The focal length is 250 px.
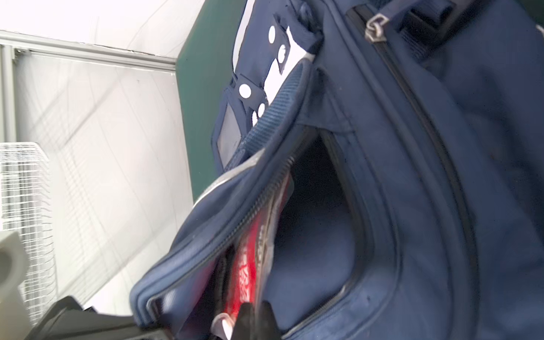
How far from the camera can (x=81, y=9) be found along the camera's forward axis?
51.1cm

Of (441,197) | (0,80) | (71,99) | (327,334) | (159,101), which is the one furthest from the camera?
(159,101)

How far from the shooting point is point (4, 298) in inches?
4.79

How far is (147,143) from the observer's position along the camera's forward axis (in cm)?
68.5

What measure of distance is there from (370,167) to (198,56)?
0.590 meters

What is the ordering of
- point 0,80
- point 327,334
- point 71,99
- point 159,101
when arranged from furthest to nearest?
point 159,101 → point 71,99 → point 0,80 → point 327,334

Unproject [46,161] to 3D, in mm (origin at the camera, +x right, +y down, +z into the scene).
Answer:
(-533, -19, 548)

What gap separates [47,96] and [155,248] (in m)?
0.445

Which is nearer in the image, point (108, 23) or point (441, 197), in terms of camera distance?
point (441, 197)

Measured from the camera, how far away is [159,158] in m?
0.699

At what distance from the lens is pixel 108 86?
64.7 centimetres

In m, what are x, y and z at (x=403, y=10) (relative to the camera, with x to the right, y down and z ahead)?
(0.072, -0.083, 0.147)

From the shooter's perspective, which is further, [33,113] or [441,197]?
[33,113]

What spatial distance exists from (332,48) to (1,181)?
687 millimetres

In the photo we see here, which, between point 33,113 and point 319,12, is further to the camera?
point 33,113

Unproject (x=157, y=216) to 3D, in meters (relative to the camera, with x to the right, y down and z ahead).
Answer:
(-0.323, 0.124, 0.677)

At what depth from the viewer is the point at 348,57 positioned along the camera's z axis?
0.471 feet

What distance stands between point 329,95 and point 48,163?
696 mm

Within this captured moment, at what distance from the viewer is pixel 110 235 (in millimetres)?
608

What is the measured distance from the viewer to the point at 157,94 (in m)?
0.716

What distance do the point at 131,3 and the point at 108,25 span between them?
0.092 metres

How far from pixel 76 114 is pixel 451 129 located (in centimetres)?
75.9

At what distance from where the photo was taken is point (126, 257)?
24.48 inches
